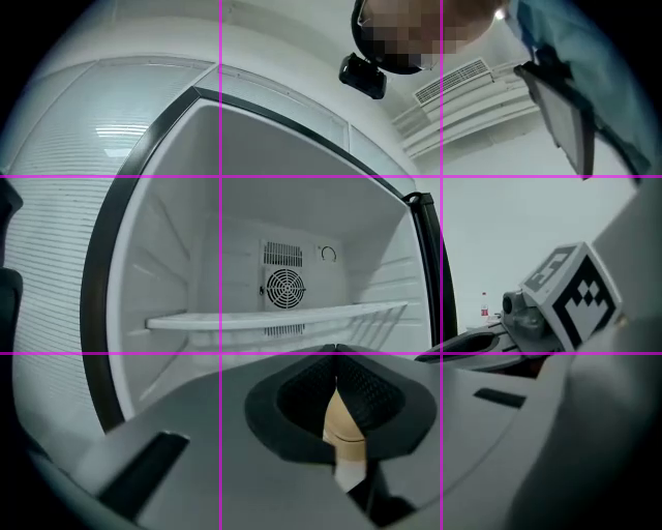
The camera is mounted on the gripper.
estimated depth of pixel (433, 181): 1.556 m.
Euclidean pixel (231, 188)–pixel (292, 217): 0.130 m.
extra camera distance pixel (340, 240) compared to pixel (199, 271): 0.206 m.
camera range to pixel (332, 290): 0.386 m.
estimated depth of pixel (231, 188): 0.195 m.
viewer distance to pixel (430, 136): 1.292 m.
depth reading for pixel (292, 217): 0.303 m.
